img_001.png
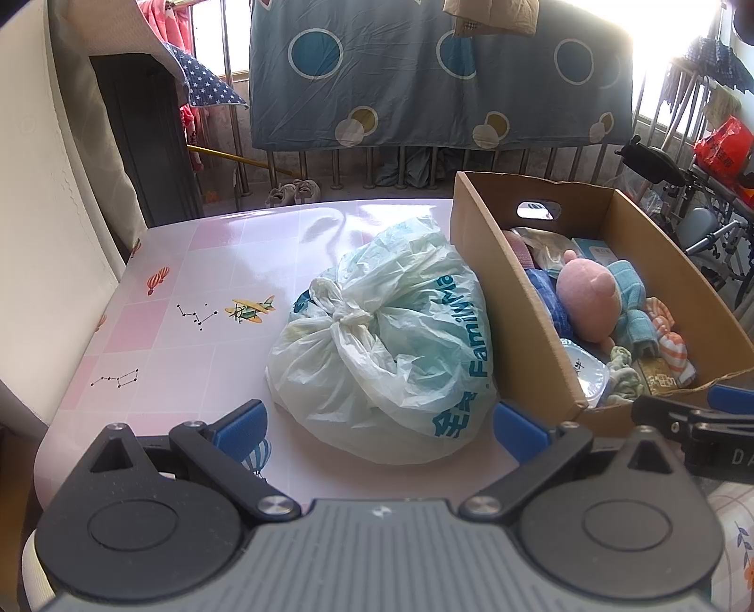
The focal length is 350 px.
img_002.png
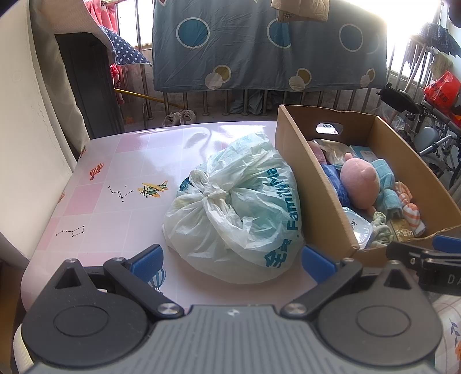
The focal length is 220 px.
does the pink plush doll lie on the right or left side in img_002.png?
right

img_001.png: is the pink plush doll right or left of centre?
right

